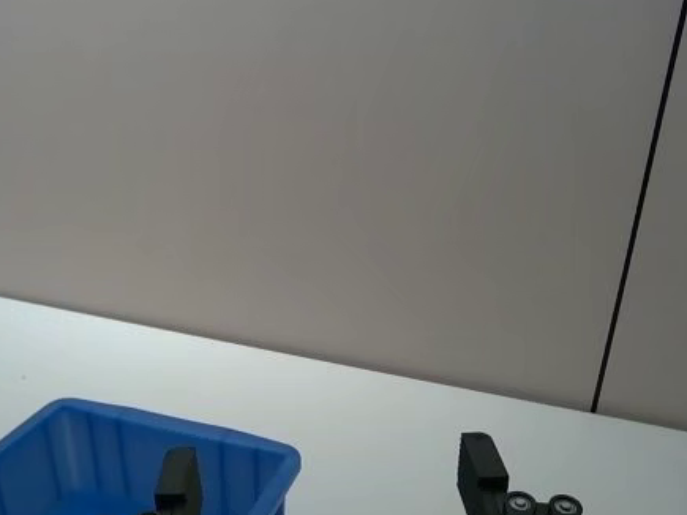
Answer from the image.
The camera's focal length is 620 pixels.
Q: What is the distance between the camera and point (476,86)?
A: In camera coordinates, point (476,86) has a depth of 51 centimeters.
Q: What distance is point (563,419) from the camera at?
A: Point (563,419) has a depth from the camera of 54 centimeters.
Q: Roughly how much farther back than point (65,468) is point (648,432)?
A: Point (648,432) is farther from the camera than point (65,468) by 12 centimeters.
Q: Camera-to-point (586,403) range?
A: Measured from the camera, point (586,403) is 56 centimeters away.
